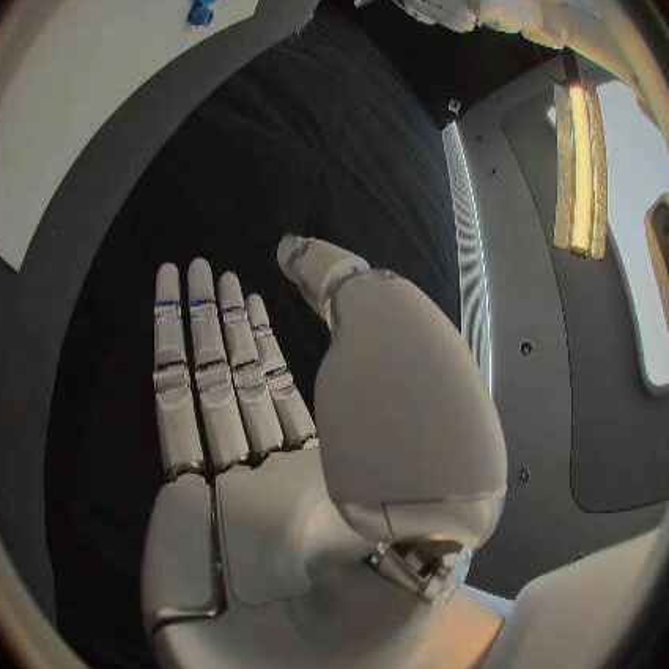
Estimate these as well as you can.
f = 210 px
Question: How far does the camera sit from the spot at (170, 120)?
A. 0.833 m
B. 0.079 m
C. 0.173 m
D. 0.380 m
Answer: C

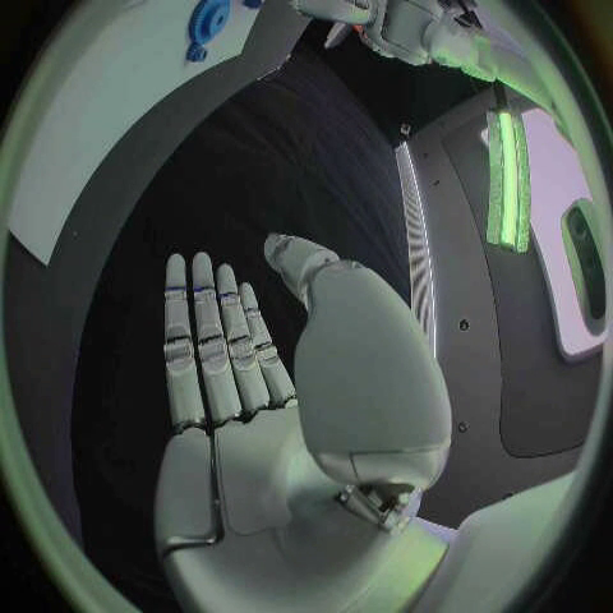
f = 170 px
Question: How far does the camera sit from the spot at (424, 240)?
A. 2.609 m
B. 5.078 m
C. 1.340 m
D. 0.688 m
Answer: C

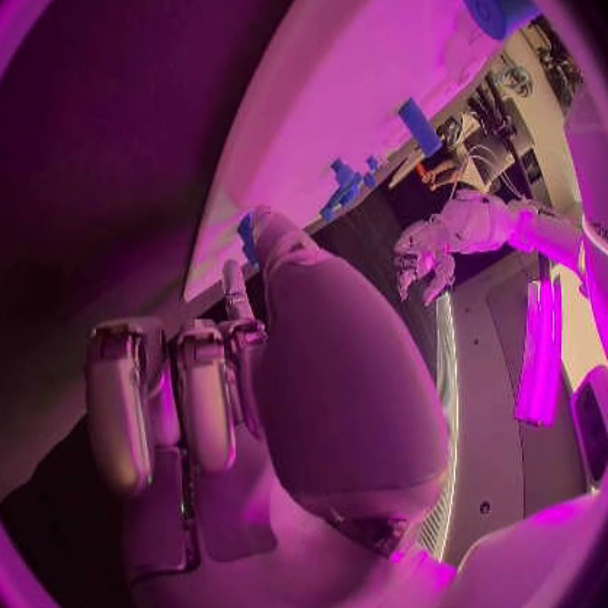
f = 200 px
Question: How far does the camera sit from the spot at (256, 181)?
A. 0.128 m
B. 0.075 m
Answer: B

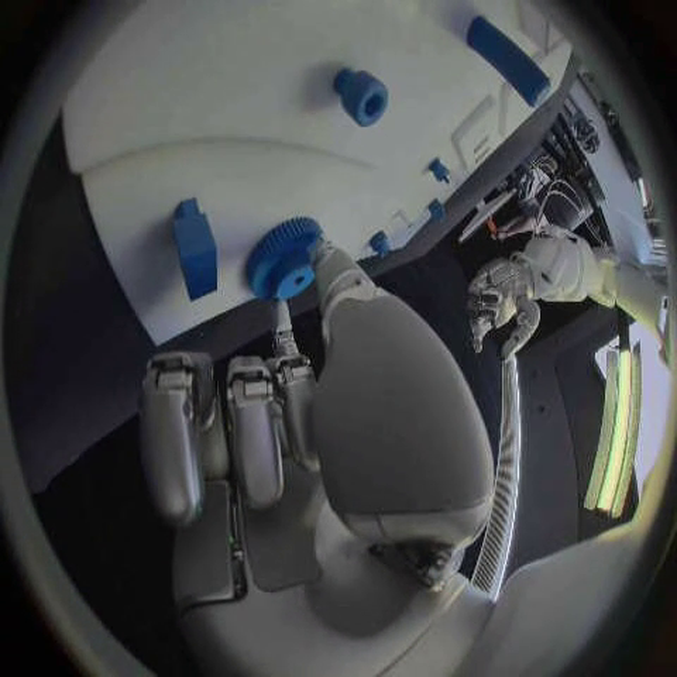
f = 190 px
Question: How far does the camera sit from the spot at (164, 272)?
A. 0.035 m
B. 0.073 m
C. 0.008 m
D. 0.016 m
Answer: B

